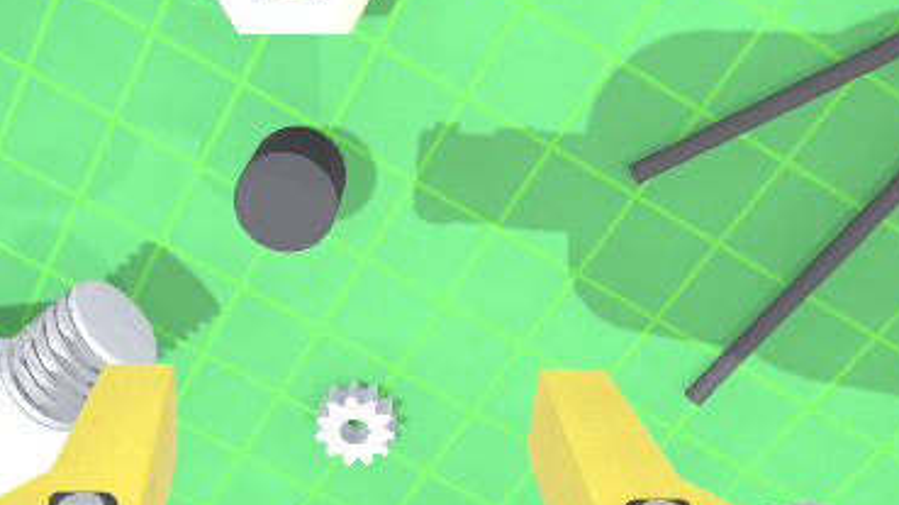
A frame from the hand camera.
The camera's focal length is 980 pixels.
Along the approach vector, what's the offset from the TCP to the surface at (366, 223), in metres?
0.107m
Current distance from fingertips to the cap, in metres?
0.088m
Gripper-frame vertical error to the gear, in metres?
down 0.074m
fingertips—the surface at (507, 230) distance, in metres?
0.111m
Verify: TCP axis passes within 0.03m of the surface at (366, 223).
yes
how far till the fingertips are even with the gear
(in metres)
0.101m
